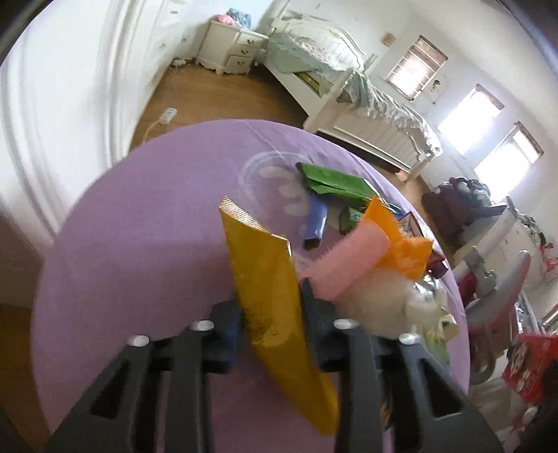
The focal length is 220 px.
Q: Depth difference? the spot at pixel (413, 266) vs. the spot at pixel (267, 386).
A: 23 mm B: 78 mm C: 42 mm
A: A
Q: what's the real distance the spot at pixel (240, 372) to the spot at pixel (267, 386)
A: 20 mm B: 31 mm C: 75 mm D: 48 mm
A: A
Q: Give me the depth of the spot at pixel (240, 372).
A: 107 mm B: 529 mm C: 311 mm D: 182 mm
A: A
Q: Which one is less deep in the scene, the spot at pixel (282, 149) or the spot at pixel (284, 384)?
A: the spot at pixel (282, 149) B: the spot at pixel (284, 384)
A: B
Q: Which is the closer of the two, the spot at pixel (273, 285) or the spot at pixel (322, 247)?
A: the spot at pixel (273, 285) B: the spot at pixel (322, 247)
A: A
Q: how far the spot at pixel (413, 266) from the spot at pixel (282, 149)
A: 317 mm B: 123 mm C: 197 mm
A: C
